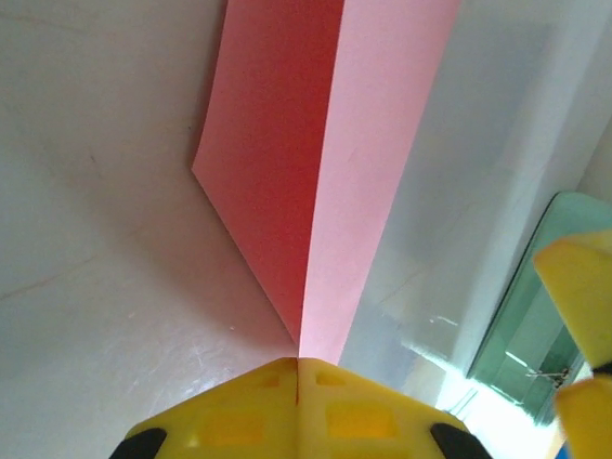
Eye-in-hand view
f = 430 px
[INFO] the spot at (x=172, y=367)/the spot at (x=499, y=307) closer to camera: The spot at (x=172, y=367)
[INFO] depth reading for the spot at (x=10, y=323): 75 millimeters
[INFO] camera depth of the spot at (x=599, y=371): 181 millimeters
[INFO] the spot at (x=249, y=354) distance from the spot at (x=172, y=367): 31 millimeters
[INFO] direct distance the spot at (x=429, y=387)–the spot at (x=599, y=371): 206 millimeters
